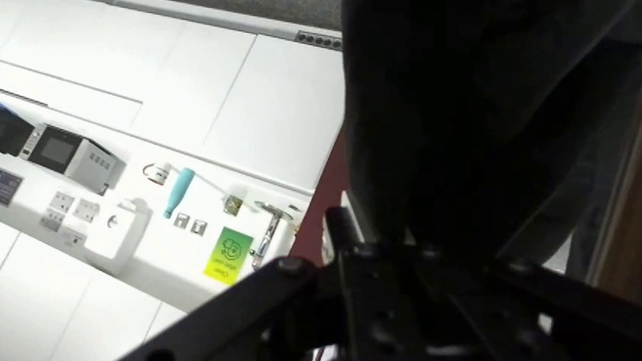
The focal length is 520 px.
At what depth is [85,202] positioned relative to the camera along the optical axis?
10.541 feet

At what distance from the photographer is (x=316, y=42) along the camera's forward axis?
2592mm

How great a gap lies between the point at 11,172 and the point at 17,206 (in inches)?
10.70

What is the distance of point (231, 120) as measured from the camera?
8.194 feet

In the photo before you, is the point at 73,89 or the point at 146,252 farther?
the point at 146,252

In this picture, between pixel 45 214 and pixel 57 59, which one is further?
pixel 45 214

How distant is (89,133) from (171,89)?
1.991 ft

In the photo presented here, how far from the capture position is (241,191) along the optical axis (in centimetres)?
270.2

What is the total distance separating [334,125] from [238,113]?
478 millimetres

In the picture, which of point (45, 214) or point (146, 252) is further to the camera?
point (45, 214)

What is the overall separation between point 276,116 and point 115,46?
3.694 ft

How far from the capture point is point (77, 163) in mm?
2925

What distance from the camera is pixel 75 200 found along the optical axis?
10.615ft

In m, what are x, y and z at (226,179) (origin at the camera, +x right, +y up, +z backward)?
(-0.465, 0.006, -2.532)

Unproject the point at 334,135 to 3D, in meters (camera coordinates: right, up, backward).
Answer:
(0.056, 0.203, -2.366)

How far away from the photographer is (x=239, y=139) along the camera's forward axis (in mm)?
2451

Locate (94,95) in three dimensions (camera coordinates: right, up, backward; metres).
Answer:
(-1.242, 0.463, -2.744)

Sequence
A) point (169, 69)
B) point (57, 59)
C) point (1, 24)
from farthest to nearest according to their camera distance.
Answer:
point (1, 24), point (57, 59), point (169, 69)

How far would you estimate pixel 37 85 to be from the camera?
2868 millimetres

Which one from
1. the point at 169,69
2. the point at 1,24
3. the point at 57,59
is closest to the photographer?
the point at 169,69

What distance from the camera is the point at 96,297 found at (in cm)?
273.8

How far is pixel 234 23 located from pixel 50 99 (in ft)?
3.706

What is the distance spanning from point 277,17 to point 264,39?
0.526 ft
